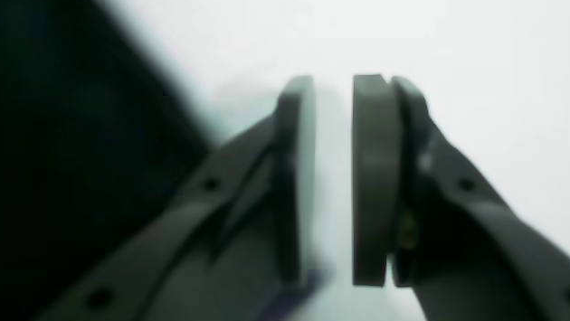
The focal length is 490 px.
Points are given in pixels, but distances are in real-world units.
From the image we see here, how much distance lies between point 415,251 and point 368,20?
74mm

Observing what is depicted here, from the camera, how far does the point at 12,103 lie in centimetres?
16.7

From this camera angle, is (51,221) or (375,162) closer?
(375,162)

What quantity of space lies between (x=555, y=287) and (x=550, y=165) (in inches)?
2.76

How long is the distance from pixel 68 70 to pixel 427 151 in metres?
0.122

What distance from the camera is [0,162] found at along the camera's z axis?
0.166 meters

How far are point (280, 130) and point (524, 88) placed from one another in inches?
2.77

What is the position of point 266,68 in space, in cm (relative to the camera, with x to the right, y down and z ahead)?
(-0.5, -2.8, 14.7)

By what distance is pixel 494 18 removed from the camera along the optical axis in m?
0.128

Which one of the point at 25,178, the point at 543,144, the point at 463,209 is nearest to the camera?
the point at 463,209

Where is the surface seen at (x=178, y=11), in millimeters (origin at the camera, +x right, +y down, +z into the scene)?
(-33, -48, 159)

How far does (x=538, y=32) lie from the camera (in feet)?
0.407

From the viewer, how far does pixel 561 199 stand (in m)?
0.118

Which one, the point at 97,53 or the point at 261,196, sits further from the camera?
the point at 97,53

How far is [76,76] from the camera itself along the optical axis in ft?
0.534

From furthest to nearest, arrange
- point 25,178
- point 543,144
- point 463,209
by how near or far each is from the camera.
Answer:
point 25,178 → point 543,144 → point 463,209

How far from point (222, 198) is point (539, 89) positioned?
0.090 meters

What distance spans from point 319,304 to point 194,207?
64 mm

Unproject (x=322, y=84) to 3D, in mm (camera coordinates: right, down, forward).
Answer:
(11, -22, 141)

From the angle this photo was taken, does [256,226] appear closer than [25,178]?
Yes

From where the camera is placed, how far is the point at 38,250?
0.530ft

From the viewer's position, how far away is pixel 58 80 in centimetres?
16.4

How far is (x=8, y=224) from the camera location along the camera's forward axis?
0.164 metres
